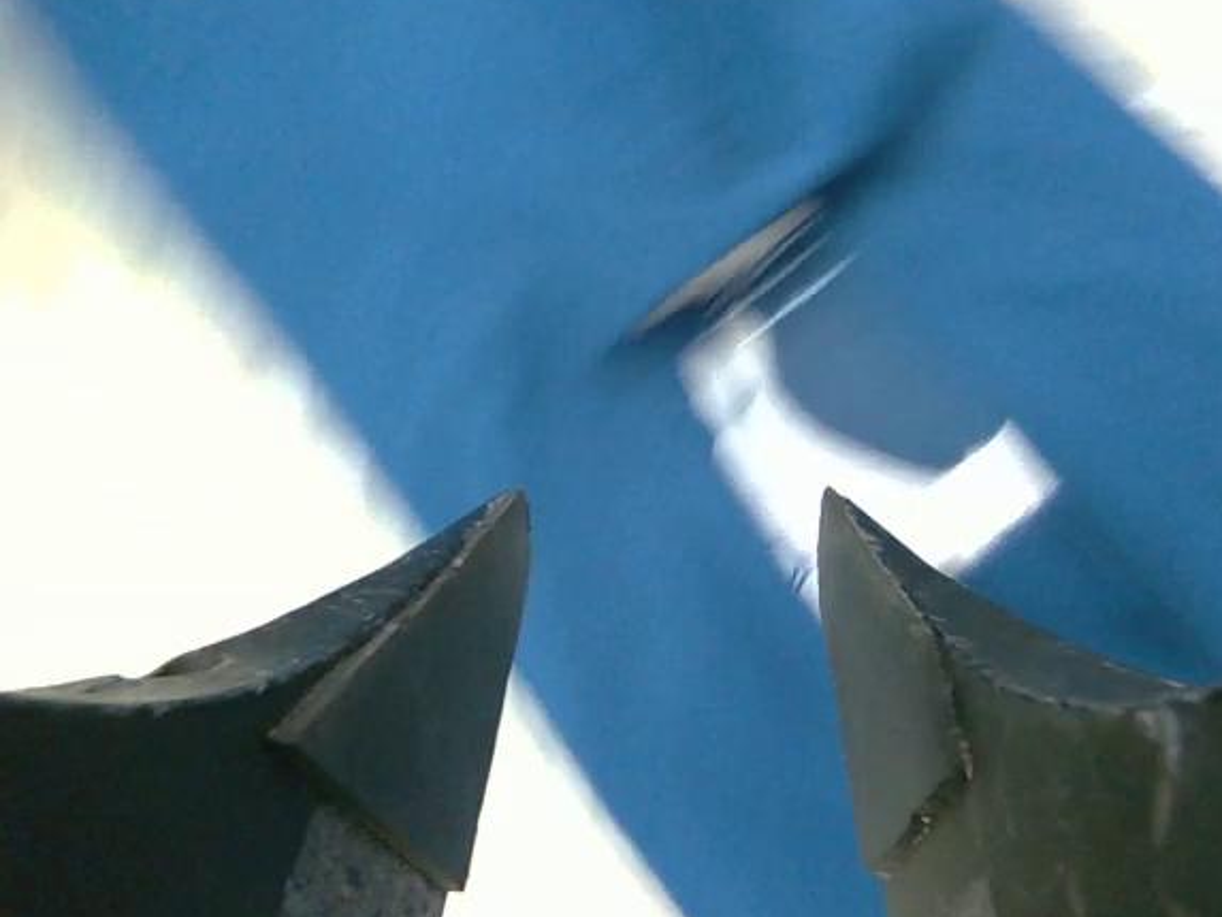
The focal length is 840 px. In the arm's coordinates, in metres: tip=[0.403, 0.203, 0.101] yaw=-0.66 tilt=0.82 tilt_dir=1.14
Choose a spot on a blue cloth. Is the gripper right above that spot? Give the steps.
Blue cloth: at (461, 131)
Going straight down, the gripper lands at: (757, 453)
Error right in the picture: about -0.078 m
Error up in the picture: about 0.089 m
Picture right, in the arm's axes = (cos(yaw), sin(yaw)) = (cos(-0.66), sin(-0.66)) = (0.790, -0.613)
Picture up, in the arm's axes = (-sin(yaw), cos(yaw)) = (0.613, 0.790)
Move = error right * picture right + error up * picture up = -0.078 * (0.790, -0.613) + 0.089 * (0.613, 0.790) = (-0.007, 0.118) m
Target = tip + move = (0.403, 0.203) + (-0.007, 0.118) = (0.396, 0.321) m
Length of the move = sqrt((-0.007)^2 + 0.118^2) = 0.118 m
Lined up (within 0.02 m)? 0.118 >= 0.02, so no
